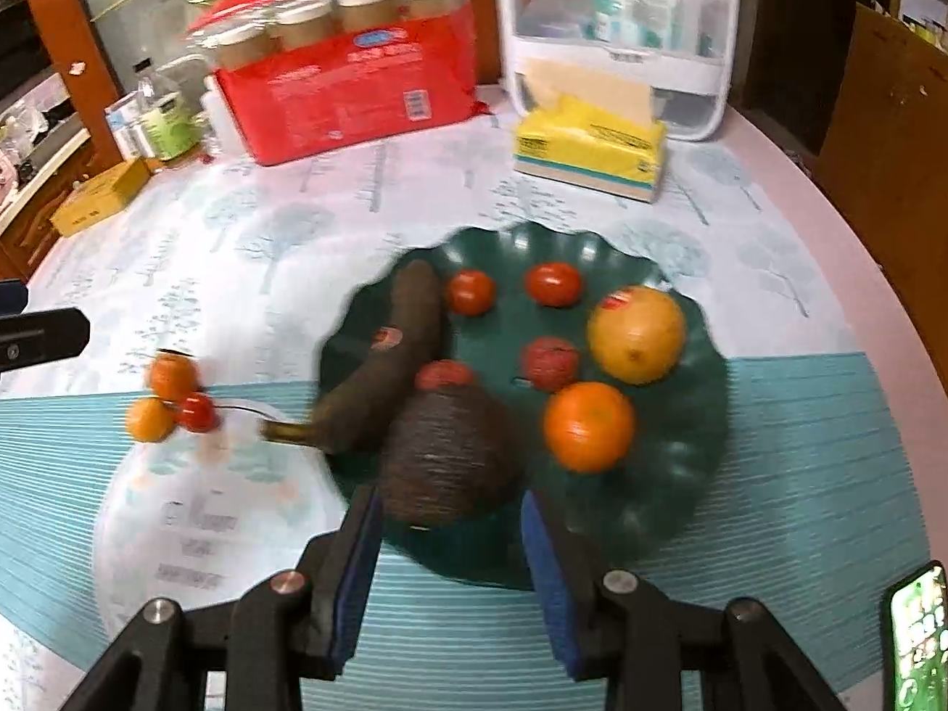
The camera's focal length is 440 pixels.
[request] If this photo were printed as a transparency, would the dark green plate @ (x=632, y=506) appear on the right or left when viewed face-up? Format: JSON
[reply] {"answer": "right"}
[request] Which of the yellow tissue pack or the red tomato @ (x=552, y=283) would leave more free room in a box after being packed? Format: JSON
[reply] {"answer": "the red tomato"}
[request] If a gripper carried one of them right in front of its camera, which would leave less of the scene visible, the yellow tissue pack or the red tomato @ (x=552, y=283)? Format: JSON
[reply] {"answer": "the yellow tissue pack"}
